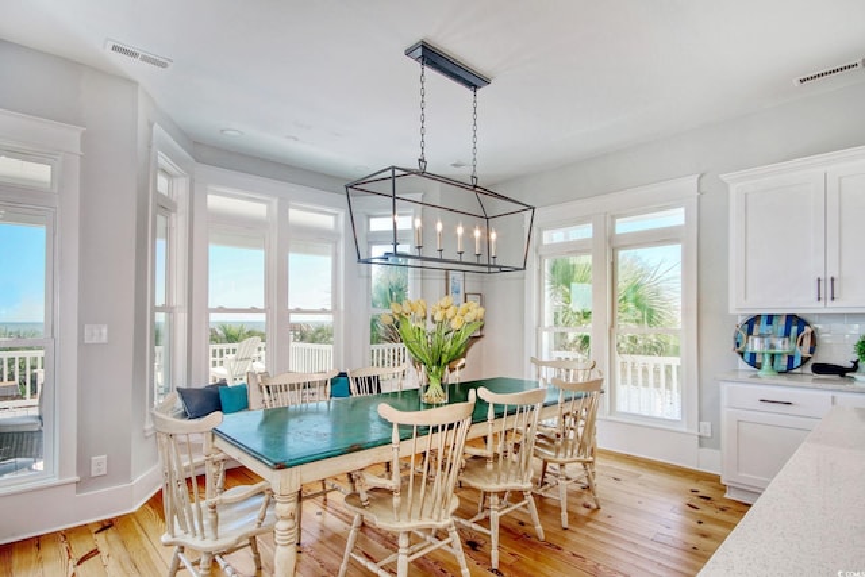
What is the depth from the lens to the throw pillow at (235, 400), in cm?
386.3
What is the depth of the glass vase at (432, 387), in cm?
294.5
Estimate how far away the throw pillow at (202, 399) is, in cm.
371.9
